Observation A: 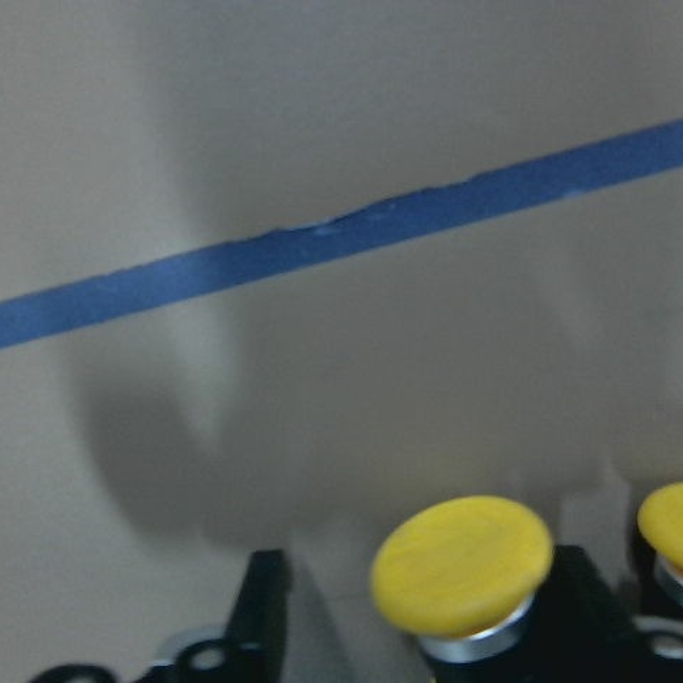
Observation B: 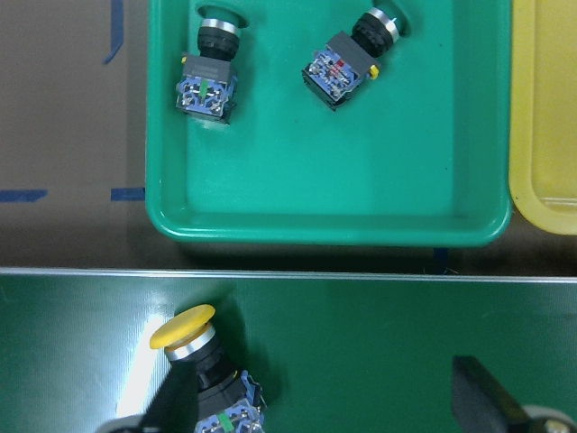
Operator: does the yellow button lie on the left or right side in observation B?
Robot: left
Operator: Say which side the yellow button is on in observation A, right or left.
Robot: right
